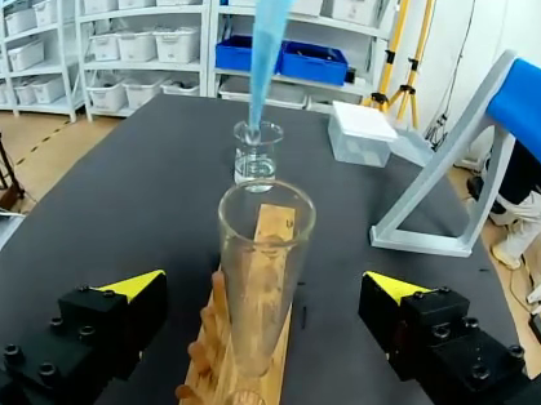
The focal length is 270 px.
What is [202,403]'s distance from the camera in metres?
0.164

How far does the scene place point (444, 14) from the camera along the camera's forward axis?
1493 millimetres

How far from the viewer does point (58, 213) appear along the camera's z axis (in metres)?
0.297

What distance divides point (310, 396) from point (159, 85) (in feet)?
7.048

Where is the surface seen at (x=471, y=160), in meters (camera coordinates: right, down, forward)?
(2.037, -0.375, 2.177)

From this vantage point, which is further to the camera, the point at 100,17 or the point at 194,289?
the point at 100,17

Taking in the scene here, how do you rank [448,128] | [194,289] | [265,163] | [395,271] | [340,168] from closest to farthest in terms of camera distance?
1. [194,289]
2. [395,271]
3. [265,163]
4. [340,168]
5. [448,128]

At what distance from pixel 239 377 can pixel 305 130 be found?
0.489m

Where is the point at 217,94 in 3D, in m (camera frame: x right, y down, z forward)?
(-0.386, -0.780, 1.847)

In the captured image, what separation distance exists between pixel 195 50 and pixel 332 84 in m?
0.988

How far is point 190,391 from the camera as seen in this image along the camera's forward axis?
136 millimetres

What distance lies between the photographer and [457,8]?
55.87 inches

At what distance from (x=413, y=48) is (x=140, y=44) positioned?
212.0cm

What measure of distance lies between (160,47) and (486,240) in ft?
8.546

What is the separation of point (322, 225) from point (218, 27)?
171.3 centimetres

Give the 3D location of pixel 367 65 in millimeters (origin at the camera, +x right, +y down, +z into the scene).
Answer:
(804, -1112, 1930)

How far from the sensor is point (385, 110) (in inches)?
59.87

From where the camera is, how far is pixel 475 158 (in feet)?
7.219

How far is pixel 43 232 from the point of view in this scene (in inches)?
10.52

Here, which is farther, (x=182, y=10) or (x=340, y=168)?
(x=182, y=10)

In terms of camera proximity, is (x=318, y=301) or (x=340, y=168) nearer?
(x=318, y=301)

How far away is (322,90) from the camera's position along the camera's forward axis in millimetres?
2015

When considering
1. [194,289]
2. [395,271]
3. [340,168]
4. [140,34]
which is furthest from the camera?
[140,34]
